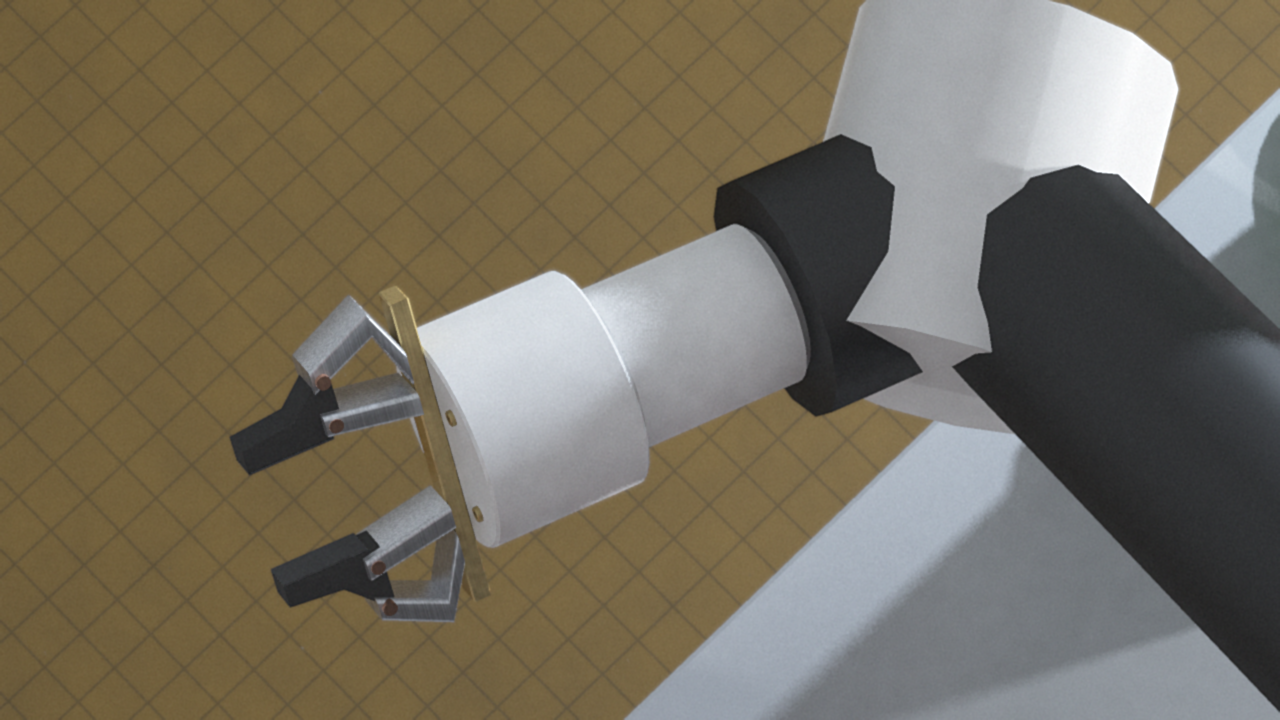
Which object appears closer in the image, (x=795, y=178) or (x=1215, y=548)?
(x=1215, y=548)

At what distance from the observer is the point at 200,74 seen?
260.5 centimetres

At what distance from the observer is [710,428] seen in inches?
100.50

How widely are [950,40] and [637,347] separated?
132 mm

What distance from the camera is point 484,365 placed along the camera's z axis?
4.303 ft

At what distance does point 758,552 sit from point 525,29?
1.096 feet

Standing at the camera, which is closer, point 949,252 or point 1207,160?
point 949,252

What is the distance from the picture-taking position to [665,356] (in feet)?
4.364

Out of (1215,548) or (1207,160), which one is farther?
(1207,160)

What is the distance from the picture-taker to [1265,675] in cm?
124.7

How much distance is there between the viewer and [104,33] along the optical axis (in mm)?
2611

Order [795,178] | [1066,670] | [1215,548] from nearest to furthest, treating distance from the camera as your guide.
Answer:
1. [1215,548]
2. [795,178]
3. [1066,670]

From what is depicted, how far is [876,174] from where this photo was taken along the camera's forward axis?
1.346 metres

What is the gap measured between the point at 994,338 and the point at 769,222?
0.076 meters

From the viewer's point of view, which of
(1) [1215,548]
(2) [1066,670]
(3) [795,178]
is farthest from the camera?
(2) [1066,670]

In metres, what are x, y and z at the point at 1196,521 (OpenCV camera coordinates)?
(0.154, 0.045, 1.259)

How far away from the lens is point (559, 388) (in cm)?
131.2

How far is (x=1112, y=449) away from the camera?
128.5 centimetres

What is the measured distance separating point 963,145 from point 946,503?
37.3cm

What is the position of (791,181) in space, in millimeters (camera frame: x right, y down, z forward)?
(45, -53, 1346)

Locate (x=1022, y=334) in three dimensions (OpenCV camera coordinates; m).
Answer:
(0.111, -0.007, 1.313)

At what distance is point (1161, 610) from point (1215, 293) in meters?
0.396

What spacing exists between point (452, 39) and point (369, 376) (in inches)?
8.06
